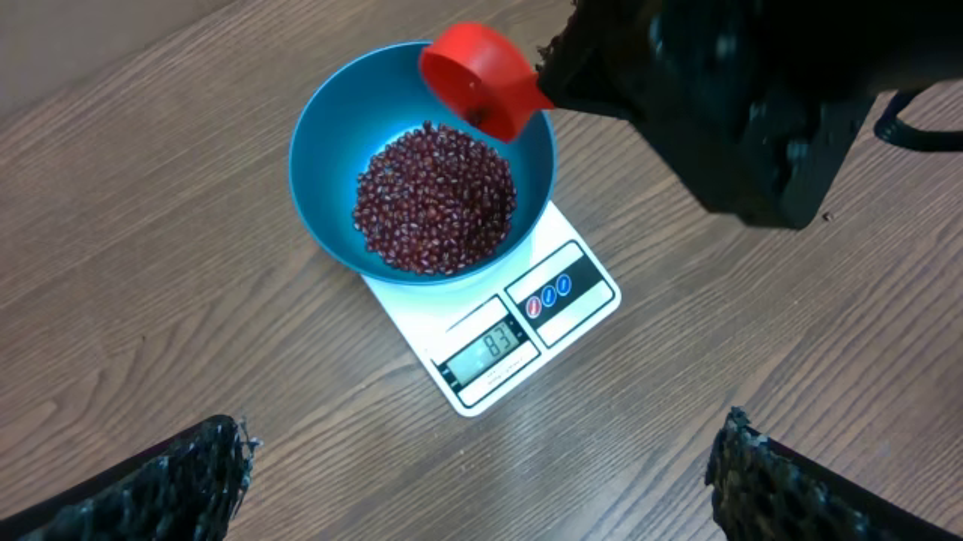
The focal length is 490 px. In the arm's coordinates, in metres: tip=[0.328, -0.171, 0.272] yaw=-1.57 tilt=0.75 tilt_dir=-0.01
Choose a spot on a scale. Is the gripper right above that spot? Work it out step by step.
Scale: at (512, 338)
Where the gripper would land: (476, 425)
Offset right in the picture ≈ 0.025 m
Offset up in the picture ≈ 0.061 m
Picture right, in the arm's axes = (cos(yaw), sin(yaw)) = (cos(-1.57), sin(-1.57)) = (0.001, -1.000)
Picture up, in the arm's axes = (-sin(yaw), cos(yaw)) = (1.000, 0.001)
Move = offset right × picture right + offset up × picture up = 0.025 × (0.001, -1.000) + 0.061 × (1.000, 0.001) = (0.061, -0.025) m
Goal = tip + move = (0.328, -0.171) + (0.061, -0.025) = (0.389, -0.196) m
Length of the move = √(0.061² + (-0.025)²) = 0.066 m
Lined up (within 0.02 m)? 0.066 ≥ 0.02, so no
